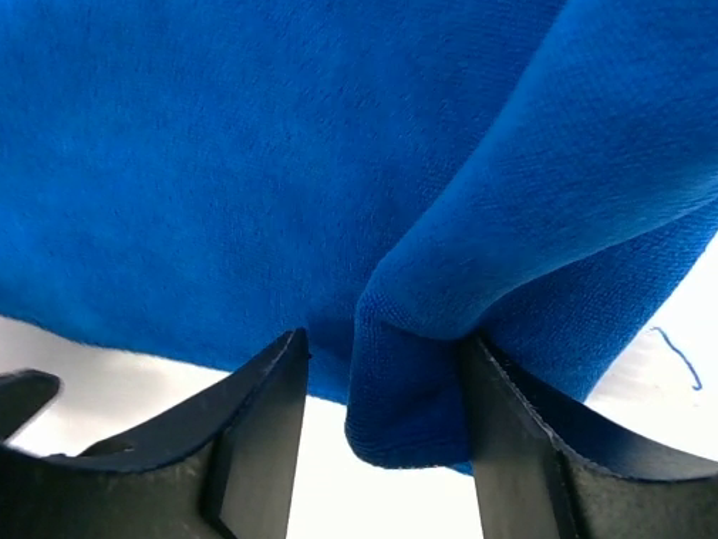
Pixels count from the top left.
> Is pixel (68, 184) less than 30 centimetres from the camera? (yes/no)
yes
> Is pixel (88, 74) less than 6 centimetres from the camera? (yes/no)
no
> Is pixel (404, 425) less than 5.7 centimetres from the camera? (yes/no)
no
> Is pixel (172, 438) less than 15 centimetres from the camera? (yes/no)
yes
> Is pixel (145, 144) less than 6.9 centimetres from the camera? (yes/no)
no
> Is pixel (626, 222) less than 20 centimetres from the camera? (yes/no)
yes
